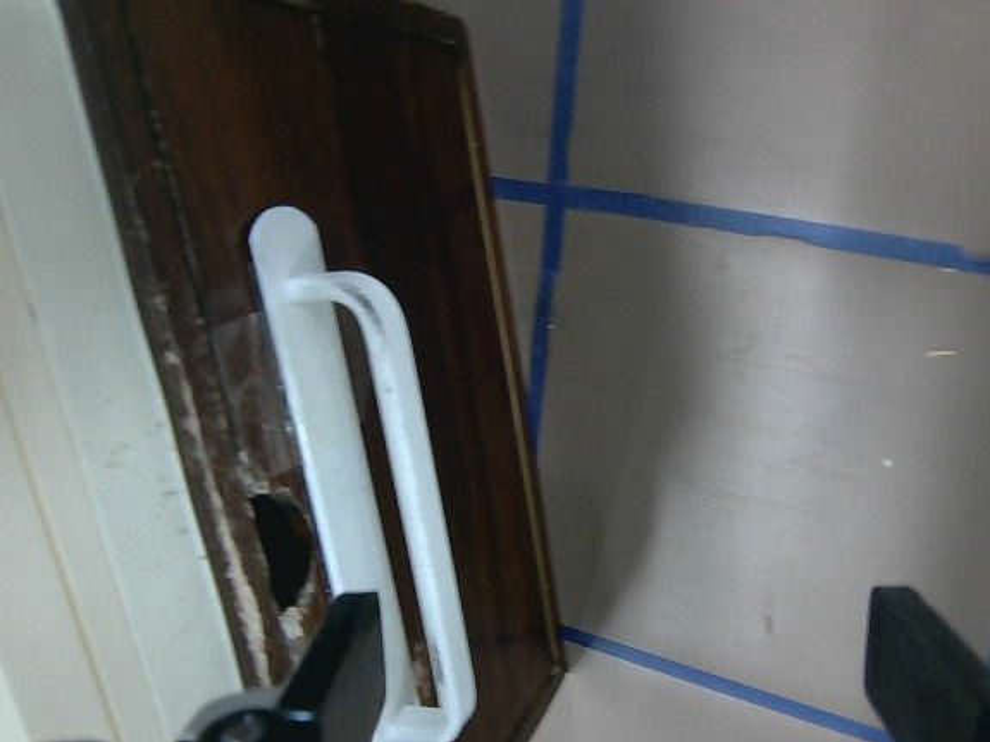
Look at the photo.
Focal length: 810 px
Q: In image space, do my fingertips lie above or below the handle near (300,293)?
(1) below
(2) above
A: 1
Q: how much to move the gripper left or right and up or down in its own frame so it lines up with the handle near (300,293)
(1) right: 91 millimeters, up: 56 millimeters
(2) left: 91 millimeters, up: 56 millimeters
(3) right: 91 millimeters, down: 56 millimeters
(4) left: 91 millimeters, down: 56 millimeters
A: 2
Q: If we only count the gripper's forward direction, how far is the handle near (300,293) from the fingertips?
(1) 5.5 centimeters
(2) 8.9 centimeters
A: 2
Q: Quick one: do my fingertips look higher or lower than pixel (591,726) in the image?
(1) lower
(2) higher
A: 2
